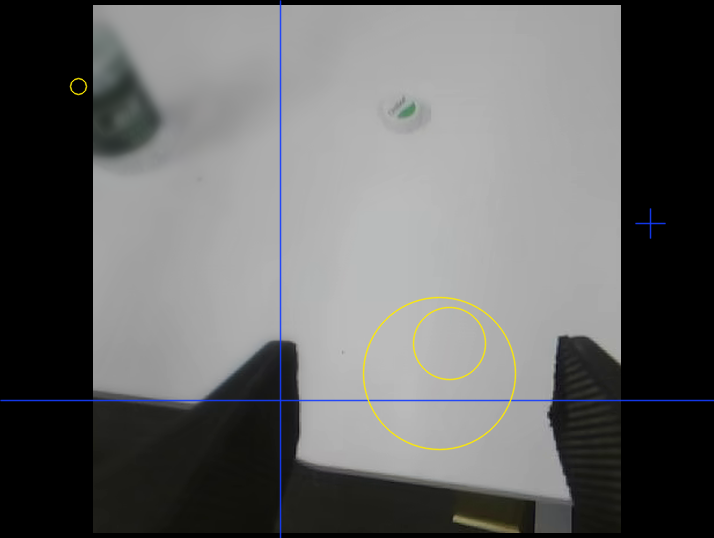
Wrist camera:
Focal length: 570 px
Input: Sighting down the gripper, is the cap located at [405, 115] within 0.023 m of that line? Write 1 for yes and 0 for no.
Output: 1
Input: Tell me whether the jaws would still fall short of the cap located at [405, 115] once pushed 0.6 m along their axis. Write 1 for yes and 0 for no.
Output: 0
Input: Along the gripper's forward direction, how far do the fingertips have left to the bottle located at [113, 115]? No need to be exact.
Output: Roughly 0.27 m.
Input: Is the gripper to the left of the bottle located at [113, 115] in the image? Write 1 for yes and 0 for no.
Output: 0
